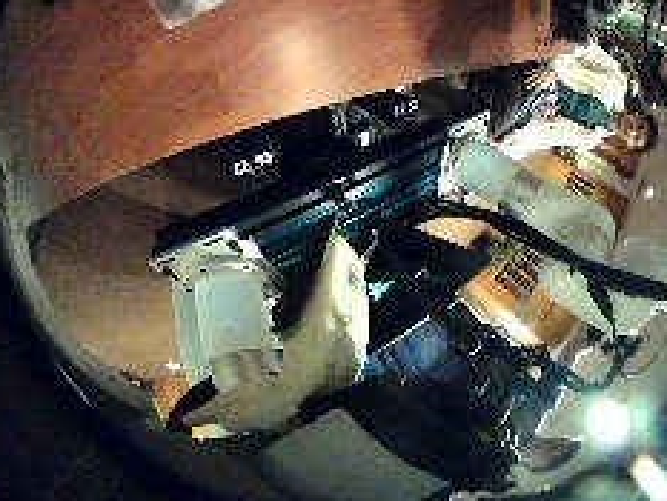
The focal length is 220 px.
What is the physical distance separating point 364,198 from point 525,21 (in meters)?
0.37

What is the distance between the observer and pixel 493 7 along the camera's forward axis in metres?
0.08

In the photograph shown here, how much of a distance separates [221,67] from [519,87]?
98.6 centimetres

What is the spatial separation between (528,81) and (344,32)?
36.48 inches

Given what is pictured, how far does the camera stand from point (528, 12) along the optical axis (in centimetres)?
8.6

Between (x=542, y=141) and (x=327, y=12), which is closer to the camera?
(x=327, y=12)

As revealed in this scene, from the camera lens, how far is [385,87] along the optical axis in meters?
0.13

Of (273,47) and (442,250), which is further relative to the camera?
(442,250)

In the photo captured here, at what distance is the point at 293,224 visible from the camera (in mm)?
297

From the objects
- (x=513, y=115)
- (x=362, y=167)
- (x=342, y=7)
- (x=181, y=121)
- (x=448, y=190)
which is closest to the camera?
(x=342, y=7)

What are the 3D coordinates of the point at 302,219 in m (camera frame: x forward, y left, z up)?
(0.296, 0.042, 0.040)

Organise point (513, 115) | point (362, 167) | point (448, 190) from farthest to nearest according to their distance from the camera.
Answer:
point (513, 115)
point (448, 190)
point (362, 167)

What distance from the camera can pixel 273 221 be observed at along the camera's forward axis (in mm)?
286

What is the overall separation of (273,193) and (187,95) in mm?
177

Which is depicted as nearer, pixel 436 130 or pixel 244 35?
pixel 244 35

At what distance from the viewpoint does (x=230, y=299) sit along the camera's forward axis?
268 millimetres

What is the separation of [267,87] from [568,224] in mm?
396

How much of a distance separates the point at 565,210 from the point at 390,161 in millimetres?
276

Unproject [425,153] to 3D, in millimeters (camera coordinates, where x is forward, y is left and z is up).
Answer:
(299, -144, 144)

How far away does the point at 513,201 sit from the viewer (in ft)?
0.87

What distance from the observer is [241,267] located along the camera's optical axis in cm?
29.2

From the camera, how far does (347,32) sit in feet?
0.29

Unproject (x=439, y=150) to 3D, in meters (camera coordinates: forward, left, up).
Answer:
(0.307, -0.177, 0.154)
